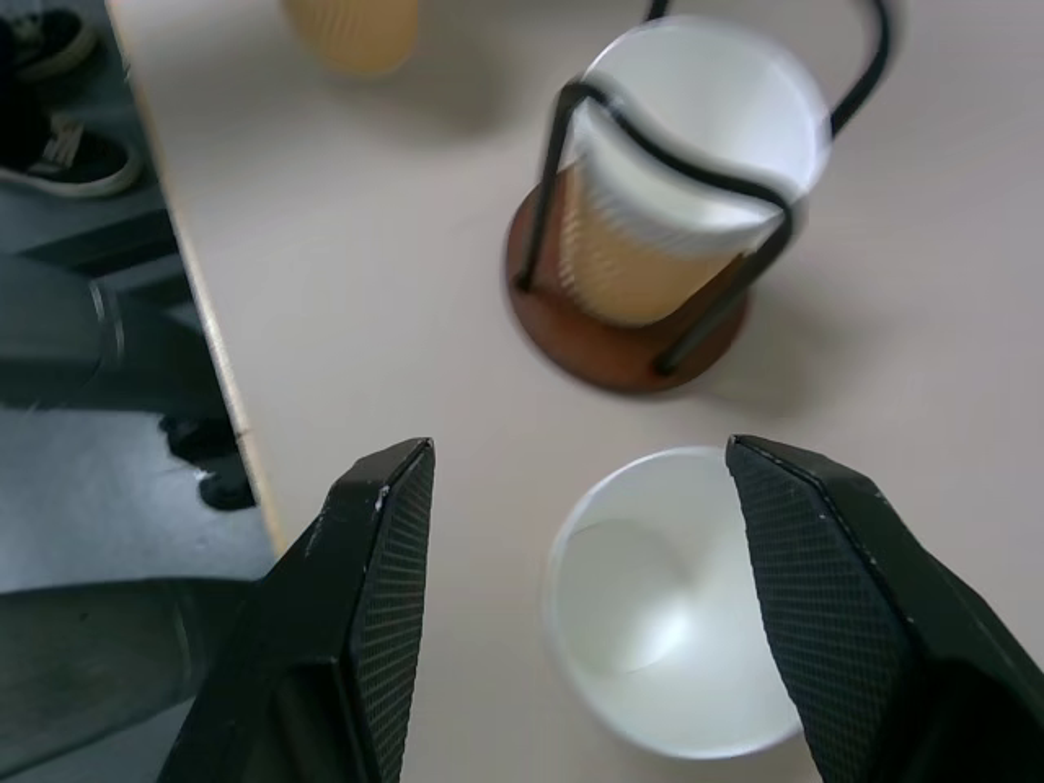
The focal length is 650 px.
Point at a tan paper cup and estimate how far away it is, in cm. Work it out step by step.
Pixel: (361, 36)
Endpoints: (300, 37), (415, 37)
Size in the image = 415 - 300 = 115 px
Actual size ≈ 4.9 cm
Depth = focal length · actual size / size in the image = 650 · 4.9 / 115 = 27.7 cm
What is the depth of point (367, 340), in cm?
25.9
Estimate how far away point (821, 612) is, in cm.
7.4
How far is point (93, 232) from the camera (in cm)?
89.4
